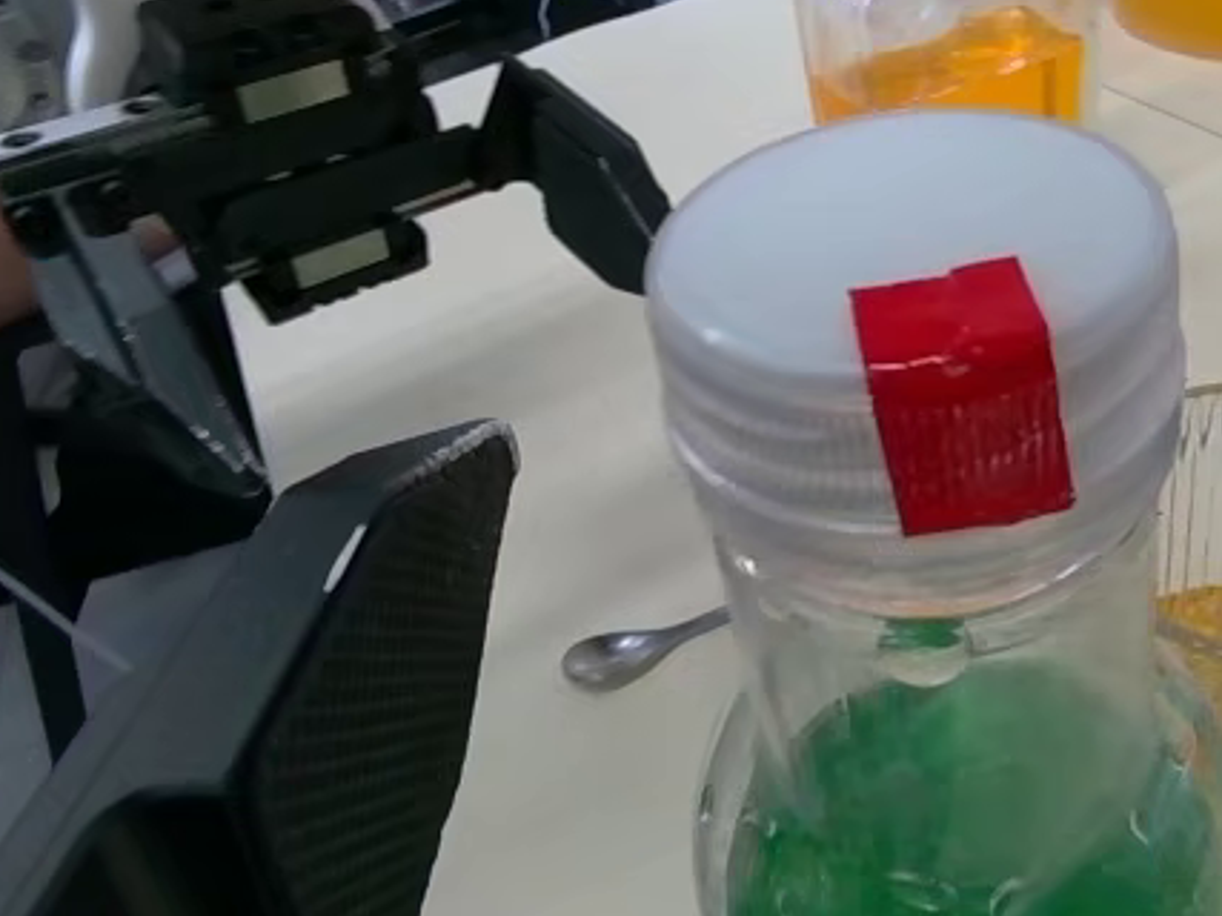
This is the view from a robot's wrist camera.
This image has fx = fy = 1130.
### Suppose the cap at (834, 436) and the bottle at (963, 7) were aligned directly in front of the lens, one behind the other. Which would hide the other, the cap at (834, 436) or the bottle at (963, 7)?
the cap

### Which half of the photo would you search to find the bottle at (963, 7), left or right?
right

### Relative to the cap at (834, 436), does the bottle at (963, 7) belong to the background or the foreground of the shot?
the background

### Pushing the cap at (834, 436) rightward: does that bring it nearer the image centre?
no

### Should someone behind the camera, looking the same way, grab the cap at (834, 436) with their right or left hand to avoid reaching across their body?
right

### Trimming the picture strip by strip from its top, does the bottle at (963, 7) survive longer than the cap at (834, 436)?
no

